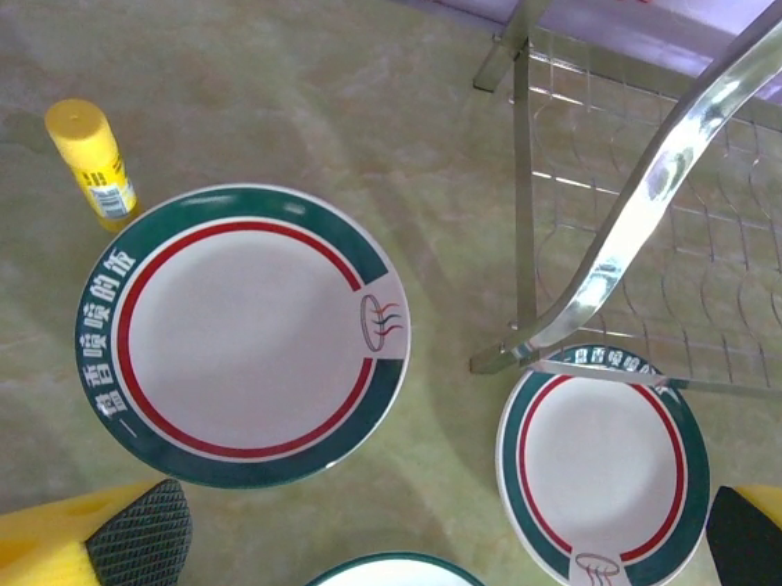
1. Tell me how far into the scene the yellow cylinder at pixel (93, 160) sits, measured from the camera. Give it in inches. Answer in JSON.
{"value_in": 11}
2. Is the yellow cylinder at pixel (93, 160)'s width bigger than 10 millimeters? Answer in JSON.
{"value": true}
